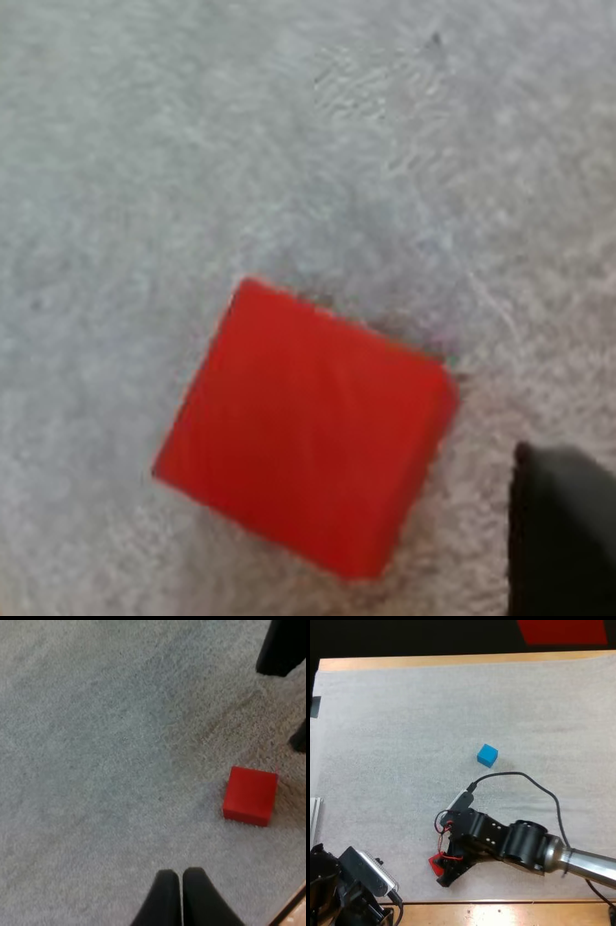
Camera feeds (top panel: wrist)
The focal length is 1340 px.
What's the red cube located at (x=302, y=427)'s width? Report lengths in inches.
1.6 in.
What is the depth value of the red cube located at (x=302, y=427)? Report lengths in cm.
22.5 cm.
